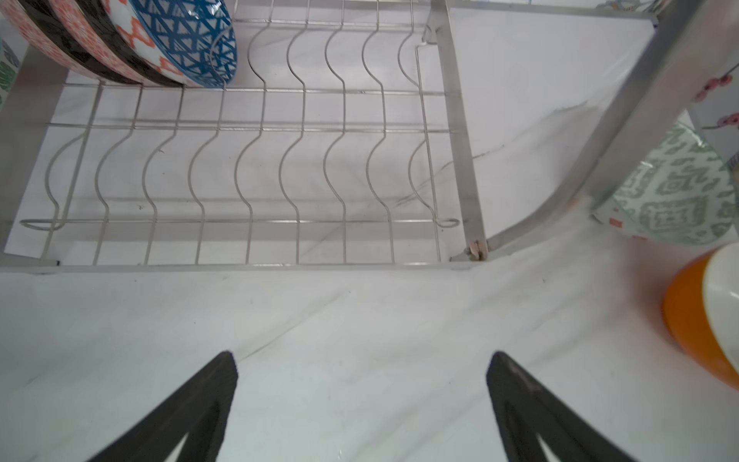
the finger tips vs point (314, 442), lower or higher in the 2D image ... higher
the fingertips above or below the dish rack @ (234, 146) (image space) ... below
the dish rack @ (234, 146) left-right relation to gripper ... left
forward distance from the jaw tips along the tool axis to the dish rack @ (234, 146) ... 20cm
